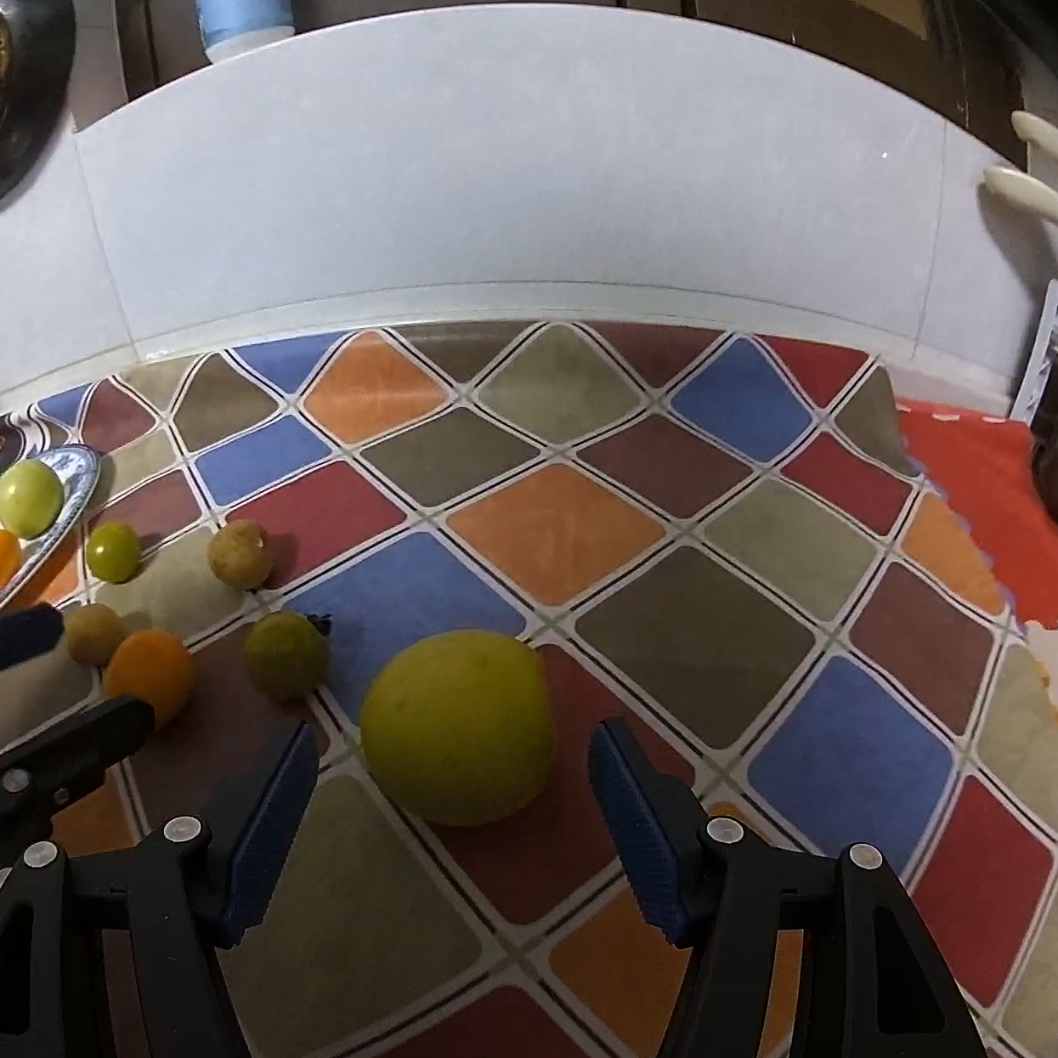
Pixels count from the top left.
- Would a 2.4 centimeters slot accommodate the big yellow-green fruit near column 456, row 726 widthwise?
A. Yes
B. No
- B
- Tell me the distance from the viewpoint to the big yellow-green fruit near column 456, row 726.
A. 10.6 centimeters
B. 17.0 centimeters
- A
